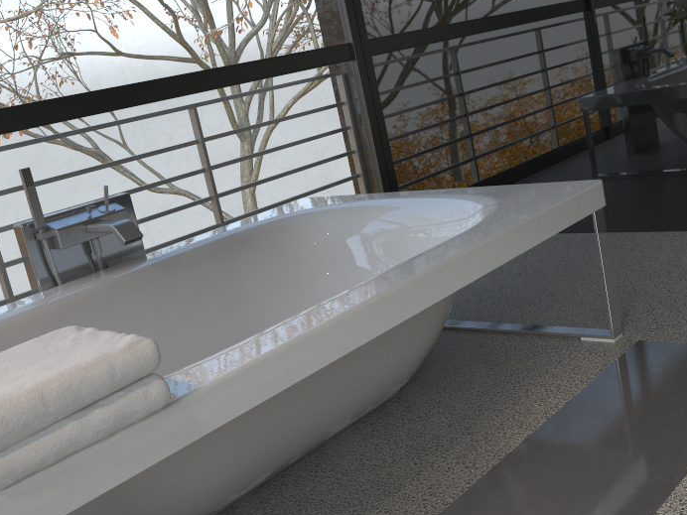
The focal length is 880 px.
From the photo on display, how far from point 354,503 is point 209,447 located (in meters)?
0.40

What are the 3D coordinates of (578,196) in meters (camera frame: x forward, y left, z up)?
(2.53, -0.68, 0.18)

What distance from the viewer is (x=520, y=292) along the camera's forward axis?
340cm

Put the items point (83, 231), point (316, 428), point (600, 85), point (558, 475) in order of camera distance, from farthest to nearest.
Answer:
point (600, 85), point (83, 231), point (316, 428), point (558, 475)

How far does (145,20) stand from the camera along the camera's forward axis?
5396mm

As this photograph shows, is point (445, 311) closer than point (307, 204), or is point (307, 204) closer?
point (445, 311)

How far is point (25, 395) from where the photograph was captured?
4.39 feet

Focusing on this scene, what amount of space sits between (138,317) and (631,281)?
177 centimetres

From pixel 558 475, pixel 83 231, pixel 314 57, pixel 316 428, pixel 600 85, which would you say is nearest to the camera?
pixel 558 475

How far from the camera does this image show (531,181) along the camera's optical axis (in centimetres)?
418

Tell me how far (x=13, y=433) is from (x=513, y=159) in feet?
10.7

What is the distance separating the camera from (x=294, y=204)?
11.2ft

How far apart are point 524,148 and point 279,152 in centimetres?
230

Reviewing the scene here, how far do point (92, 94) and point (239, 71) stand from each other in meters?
0.77

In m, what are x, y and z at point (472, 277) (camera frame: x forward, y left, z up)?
(2.15, -0.32, -0.05)

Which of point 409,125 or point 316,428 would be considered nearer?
point 316,428

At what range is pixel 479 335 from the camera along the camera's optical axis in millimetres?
3024

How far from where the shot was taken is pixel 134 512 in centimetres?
193

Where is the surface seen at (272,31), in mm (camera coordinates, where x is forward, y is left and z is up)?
(18661, 1503, 4804)

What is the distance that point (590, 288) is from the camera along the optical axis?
3.26 metres

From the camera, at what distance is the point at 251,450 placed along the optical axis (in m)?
2.04

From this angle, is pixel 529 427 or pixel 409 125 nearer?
pixel 529 427

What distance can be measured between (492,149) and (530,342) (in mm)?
1639
